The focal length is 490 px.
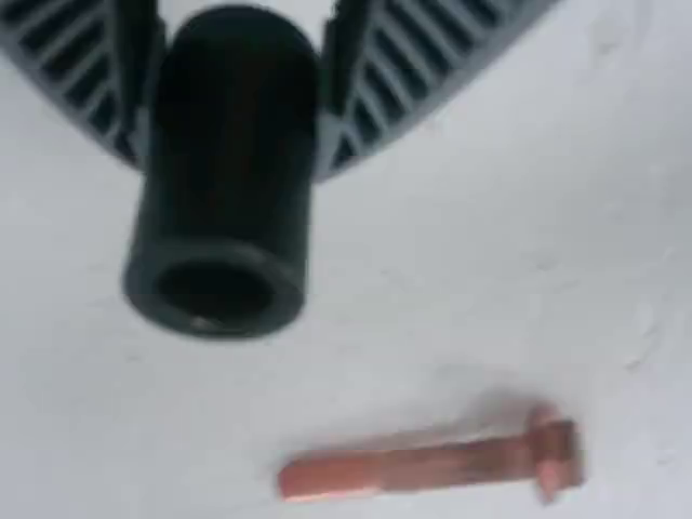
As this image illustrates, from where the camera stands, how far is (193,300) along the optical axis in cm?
6.4

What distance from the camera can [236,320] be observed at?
66mm

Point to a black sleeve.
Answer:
[222, 184]

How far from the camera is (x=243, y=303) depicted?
0.066 m
